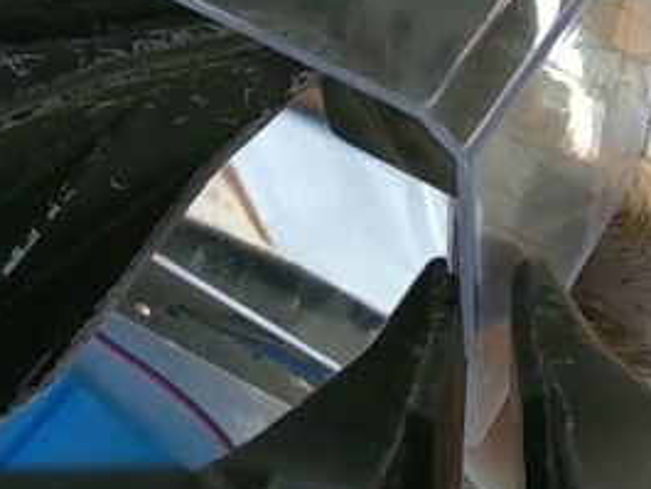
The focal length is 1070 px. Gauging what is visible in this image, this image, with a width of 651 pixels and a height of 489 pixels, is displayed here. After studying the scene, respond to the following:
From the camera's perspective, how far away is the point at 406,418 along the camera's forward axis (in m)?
0.090

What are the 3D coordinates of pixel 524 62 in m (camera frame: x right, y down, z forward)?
(0.025, -0.023, 0.131)

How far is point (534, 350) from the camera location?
0.357 ft

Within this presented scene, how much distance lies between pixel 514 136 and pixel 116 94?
0.186 ft

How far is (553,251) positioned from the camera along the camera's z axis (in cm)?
17.7

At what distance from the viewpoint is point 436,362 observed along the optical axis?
4.26 inches

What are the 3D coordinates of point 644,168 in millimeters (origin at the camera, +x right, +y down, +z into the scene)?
(61, -14, 196)

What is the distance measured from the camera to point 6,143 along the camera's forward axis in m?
0.149

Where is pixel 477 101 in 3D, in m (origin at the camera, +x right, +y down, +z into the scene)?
(0.019, -0.018, 0.131)

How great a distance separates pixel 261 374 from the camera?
47.6cm

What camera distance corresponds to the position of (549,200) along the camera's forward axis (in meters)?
0.162

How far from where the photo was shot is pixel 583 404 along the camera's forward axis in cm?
9.0

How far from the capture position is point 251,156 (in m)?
0.306
